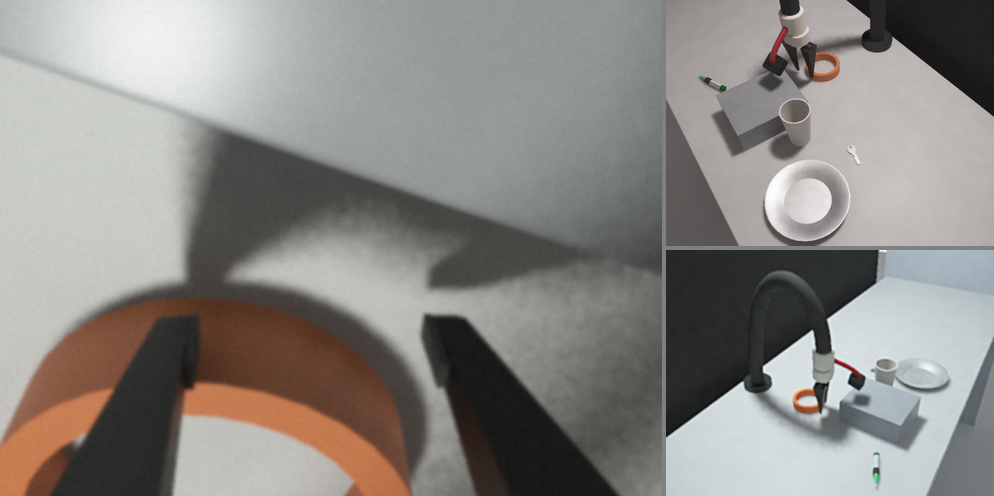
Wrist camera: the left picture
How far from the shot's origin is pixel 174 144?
0.383ft

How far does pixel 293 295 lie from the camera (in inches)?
5.42

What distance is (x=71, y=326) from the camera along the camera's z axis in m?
0.140

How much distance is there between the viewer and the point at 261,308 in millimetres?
138

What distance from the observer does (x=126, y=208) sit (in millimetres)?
124

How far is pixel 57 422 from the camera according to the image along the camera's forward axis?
0.122 metres

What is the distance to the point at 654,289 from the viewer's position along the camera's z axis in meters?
0.140

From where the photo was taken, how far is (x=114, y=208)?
12.4 cm
